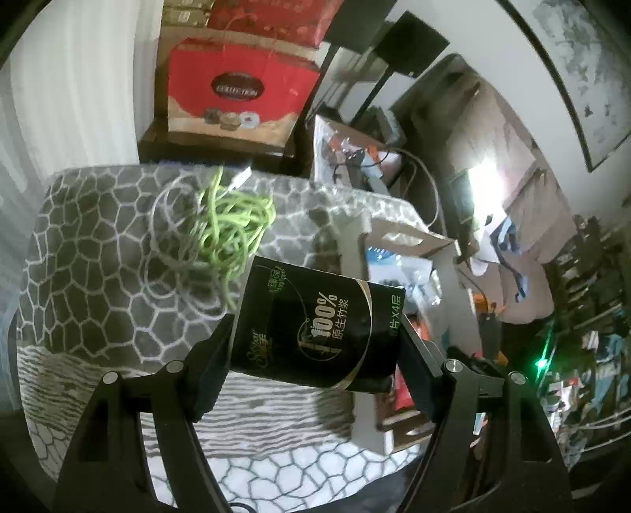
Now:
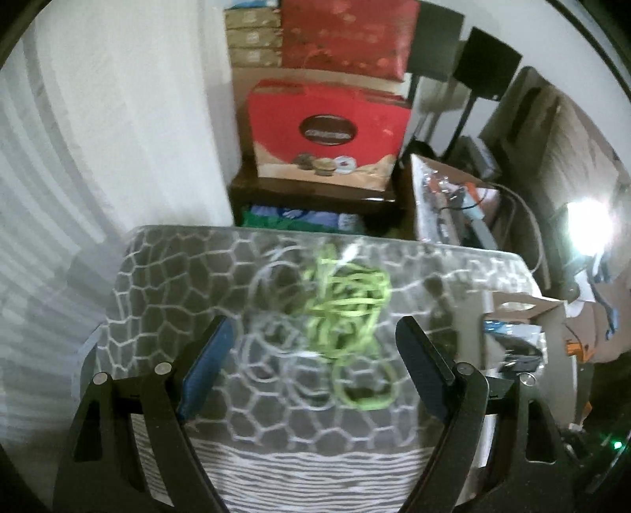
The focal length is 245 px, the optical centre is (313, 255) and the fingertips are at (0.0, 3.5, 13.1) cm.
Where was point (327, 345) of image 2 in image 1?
[216, 258]
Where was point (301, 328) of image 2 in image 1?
[193, 243]
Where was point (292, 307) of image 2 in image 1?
[187, 227]
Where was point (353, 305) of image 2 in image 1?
[240, 221]
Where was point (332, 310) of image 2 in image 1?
[220, 224]
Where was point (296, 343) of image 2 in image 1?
[189, 259]
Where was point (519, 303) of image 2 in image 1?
[404, 235]
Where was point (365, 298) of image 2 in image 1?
[251, 215]
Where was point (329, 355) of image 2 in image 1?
[218, 267]
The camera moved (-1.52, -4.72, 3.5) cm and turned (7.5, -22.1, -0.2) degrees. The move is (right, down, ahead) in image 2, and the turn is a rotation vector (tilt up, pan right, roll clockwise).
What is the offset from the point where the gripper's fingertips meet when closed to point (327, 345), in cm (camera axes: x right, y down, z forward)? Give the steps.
In image 1: (216, 258)
Lens distortion: too large to triangulate
Depth by eye ≈ 21.1 cm
Right of the camera ≈ 1.3 cm
Down from the camera ≈ 8.2 cm
From the fingertips = (right, down, depth) - fingertips = (1.3, 8.2, 21.1) - (0.0, 3.5, 13.1) = (1.3, 4.7, 8.0) cm
Would the fingertips close on that exact spot? no
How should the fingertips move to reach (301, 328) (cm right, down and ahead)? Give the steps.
In image 1: (193, 243)
Lens distortion: too large to triangulate
Depth by eye ≈ 23.4 cm
Right of the camera ≈ -1.1 cm
Down from the camera ≈ 7.3 cm
From the fingertips = (right, down, depth) - fingertips = (-1.1, 7.3, 23.4) - (0.0, 3.5, 13.1) = (-1.1, 3.8, 10.3) cm
Would the fingertips close on that exact spot? no
